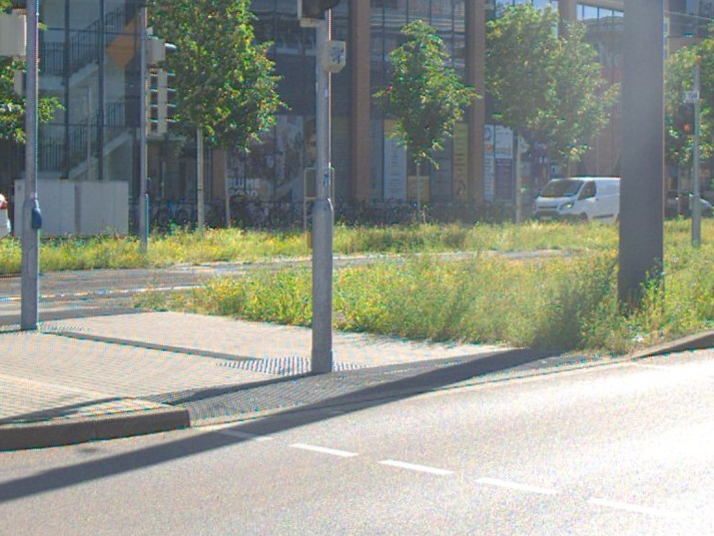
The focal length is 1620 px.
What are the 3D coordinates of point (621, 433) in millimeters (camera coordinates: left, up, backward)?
(-1623, -964, -10025)

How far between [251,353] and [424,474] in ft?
17.1

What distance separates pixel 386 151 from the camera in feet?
232

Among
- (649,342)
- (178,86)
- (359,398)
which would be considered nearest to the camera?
(359,398)

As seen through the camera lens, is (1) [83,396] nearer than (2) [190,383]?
Yes

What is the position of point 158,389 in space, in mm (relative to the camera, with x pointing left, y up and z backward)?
(1379, -801, -11281)

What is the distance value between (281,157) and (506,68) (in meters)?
25.2

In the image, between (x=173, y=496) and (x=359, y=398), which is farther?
(x=359, y=398)

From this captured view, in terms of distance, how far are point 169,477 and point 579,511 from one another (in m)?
2.06

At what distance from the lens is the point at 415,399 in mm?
11272

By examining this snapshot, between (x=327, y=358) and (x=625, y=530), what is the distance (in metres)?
5.36

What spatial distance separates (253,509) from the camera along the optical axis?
7.60 metres

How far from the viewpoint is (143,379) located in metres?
11.8

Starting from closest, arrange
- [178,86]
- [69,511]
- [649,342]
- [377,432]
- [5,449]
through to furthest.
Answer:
[69,511] < [5,449] < [377,432] < [649,342] < [178,86]

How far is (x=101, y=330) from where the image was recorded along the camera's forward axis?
15.1 meters

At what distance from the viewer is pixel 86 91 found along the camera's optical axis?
58645 mm

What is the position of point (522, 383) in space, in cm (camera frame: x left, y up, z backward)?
(-122, -81, -1206)

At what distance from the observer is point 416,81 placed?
58.4 m

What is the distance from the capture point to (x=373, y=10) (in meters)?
69.3

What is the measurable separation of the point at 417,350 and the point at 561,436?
4.37 meters

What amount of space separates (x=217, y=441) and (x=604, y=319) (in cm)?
599

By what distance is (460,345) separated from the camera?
1446cm

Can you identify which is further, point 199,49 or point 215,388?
point 199,49
